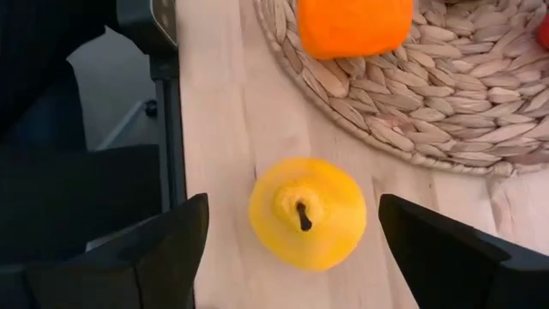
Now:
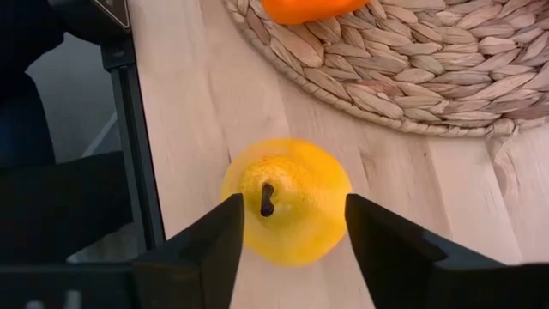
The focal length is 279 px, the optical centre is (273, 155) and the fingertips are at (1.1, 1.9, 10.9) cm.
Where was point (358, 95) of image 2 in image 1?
[376, 127]
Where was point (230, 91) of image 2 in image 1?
[261, 110]
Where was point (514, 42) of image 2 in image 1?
[519, 94]
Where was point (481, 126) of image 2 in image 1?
[483, 166]
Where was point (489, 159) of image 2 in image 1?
[487, 196]
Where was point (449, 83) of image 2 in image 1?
[458, 125]
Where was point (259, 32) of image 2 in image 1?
[293, 61]
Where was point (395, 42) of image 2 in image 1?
[413, 83]
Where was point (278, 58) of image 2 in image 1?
[307, 86]
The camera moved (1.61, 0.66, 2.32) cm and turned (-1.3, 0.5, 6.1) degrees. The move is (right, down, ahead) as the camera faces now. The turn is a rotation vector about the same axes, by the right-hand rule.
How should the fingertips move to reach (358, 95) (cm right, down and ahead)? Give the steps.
In image 1: (376, 127)
Lens distortion: small
Corrected for the turn = (376, 127) rotated by (1.3, -0.5, -6.1) degrees = (370, 110)
Disparity in y = 110 − 95 = 15 px
Pixels from centre = 110 − 155 = -45 px
Depth = (focal length × move down − pixels from centre × move ahead) ÷ disparity = (279 × 0.66 − (-45) × 2.32) ÷ 15 = (184.14 − (-104.4)) ÷ 15 = 288.54 ÷ 15 = 19.2 cm
Right of the camera = (x − centre x) × depth ÷ focal length = (358 − 273) × 19.2 ÷ 279 = 5.8 cm
Down from the camera = (y − centre y) × depth ÷ focal length = (95 − 155) × 19.2 ÷ 279 = -4.1 cm
Offset = (right, down, depth) − fingertips = (5.8, -4.1, 19.2) − (1.1, 1.9, 10.9) = (4.7, -6.0, 8.3) cm
Between the fingers? no
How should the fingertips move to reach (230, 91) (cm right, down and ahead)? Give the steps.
In image 1: (261, 110)
Lens distortion: small
Corrected for the turn = (261, 110) rotated by (1.3, -0.5, -6.1) degrees = (253, 105)
Disparity in x = 253 − 230 = 23 px
Pixels from centre = 253 − 273 = -20 px
Depth = (focal length × move right − pixels from centre × move ahead) ÷ disparity = (279 × 1.61 − (-20) × 2.32) ÷ 23 = (449.19 − (-46.4)) ÷ 23 = 495.59 ÷ 23 = 21.5 cm
Right of the camera = (x − centre x) × depth ÷ focal length = (230 − 273) × 21.5 ÷ 279 = -3.3 cm
Down from the camera = (y − centre y) × depth ÷ focal length = (91 − 155) × 21.5 ÷ 279 = -4.9 cm
Offset = (right, down, depth) − fingertips = (-3.3, -4.9, 21.5) − (1.1, 1.9, 10.9) = (-4.4, -6.8, 10.6) cm
Between the fingers? no
